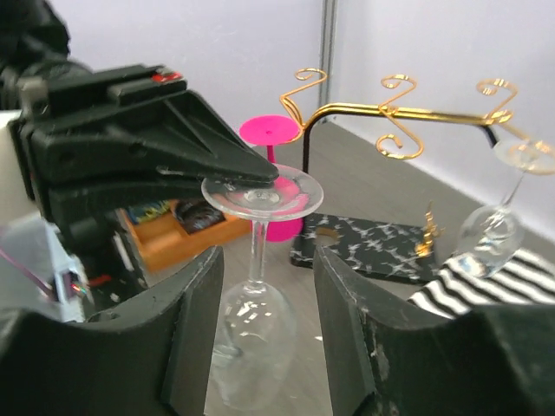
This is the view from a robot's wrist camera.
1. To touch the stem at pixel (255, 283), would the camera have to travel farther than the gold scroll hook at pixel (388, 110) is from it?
no
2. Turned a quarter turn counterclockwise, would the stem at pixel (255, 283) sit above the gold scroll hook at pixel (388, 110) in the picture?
no
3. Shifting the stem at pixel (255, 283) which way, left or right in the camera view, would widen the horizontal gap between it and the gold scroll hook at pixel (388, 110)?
left
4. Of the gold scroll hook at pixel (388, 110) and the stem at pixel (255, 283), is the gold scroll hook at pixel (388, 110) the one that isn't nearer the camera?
yes
